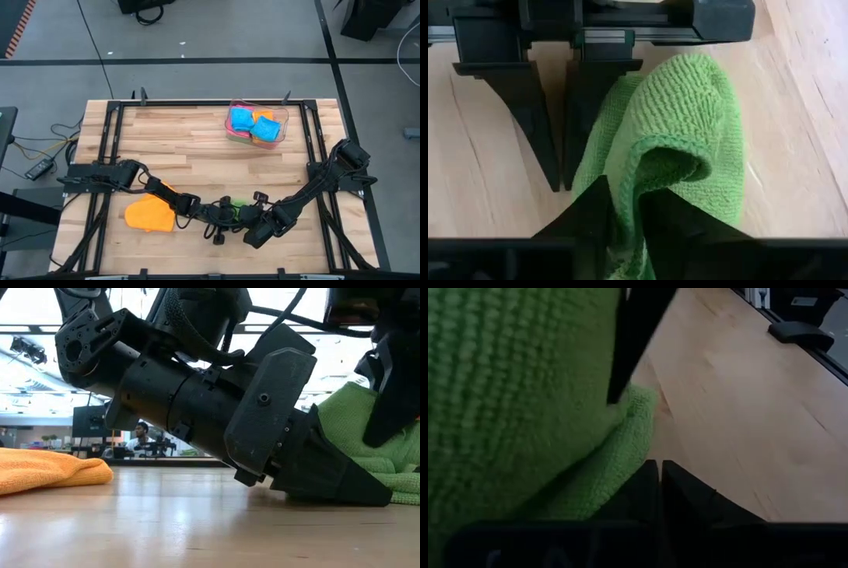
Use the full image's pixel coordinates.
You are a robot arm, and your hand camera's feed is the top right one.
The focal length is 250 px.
Q1. Right or left: which way to slide the gripper toward the green microfiber towel @ (691, 117)?
A1. Right

Q2. Identify whether the end effector should move up or down in the wrist image to point at the green microfiber towel @ (691, 117).
A2. Up

Q3. From this vantage point, how far off is the green microfiber towel @ (691, 117), in millimeters? Roughly is fine.
A3. 86 mm

